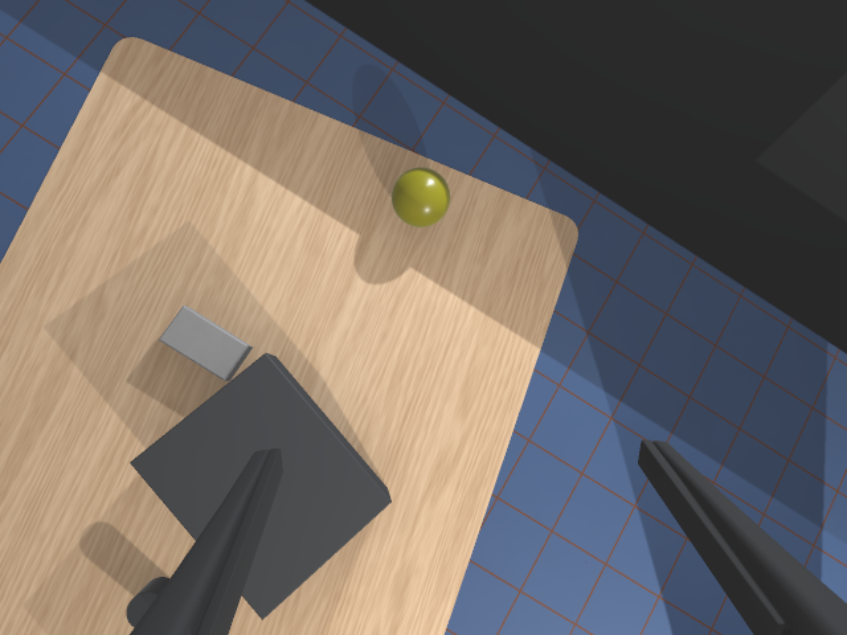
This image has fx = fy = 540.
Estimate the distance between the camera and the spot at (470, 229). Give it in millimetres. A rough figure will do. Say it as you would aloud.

Four hundred fifteen millimetres.

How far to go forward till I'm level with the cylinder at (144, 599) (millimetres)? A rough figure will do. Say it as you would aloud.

One hundred seventy-two millimetres.

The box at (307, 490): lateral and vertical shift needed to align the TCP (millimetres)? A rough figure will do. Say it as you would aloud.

Seventy-two millimetres to the left, one hundred fifty-six millimetres down.

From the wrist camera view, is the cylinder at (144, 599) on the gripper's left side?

Yes.

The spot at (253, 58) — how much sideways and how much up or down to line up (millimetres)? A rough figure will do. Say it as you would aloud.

One hundred twenty-four millimetres to the left, one hundred one millimetres up.

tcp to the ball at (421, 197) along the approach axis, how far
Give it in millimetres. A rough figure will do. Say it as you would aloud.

Two hundred ninety-one millimetres.

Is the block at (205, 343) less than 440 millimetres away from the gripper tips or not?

Yes.

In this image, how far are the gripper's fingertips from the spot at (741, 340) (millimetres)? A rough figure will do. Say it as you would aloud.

Four hundred seventeen millimetres.

